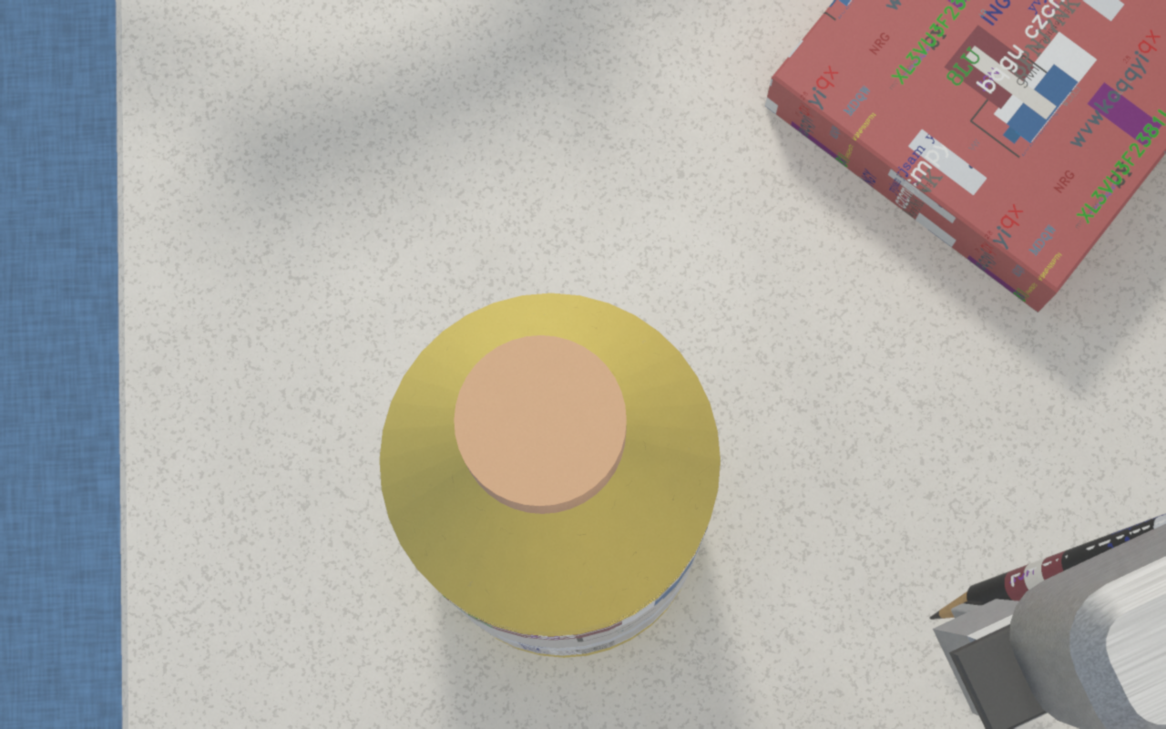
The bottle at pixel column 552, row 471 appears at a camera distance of 377 mm.
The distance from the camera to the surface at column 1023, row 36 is 546 mm.
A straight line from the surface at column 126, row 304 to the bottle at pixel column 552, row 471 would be 221 mm long.
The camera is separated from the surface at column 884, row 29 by 546 mm.
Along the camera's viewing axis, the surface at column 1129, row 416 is 555 mm out.
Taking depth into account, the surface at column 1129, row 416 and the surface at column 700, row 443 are 175 mm apart.
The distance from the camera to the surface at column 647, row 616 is 485 mm.
